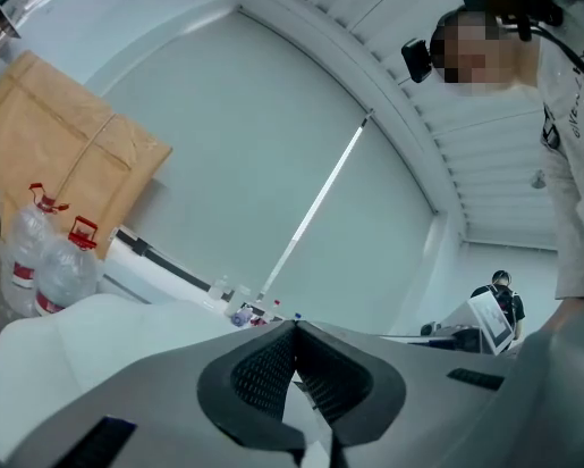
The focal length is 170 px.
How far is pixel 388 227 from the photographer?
1787 millimetres

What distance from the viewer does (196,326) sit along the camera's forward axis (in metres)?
0.486

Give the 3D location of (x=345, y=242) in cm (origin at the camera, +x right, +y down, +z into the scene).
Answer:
(48.7, 7.7, 152.4)

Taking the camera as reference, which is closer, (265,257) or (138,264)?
(138,264)

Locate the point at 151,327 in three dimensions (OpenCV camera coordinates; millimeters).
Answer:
(-430, 284, 397)

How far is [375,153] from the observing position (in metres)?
1.676

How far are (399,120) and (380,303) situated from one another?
84.61 inches

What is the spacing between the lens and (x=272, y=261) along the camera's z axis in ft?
4.086

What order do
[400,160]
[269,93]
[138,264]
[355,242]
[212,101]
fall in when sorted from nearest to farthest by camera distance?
[138,264], [212,101], [269,93], [355,242], [400,160]

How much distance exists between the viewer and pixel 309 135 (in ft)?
4.391

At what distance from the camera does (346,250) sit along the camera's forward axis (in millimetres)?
1535

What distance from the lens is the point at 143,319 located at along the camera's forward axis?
15.58 inches

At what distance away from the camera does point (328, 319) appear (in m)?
1.489

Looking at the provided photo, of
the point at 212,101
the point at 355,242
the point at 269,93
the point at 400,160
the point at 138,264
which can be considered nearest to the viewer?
the point at 138,264

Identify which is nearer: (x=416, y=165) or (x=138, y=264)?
(x=138, y=264)

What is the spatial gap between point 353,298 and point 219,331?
4.663ft

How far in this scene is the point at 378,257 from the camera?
68.15 inches

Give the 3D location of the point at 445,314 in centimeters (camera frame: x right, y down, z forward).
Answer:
(279.3, 145.0, 232.0)

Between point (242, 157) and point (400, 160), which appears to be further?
point (400, 160)

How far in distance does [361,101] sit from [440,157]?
4.446ft

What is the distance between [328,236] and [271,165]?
2.431 feet

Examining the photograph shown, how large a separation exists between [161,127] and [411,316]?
320.2 cm

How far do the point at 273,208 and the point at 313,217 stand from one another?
1.119 ft
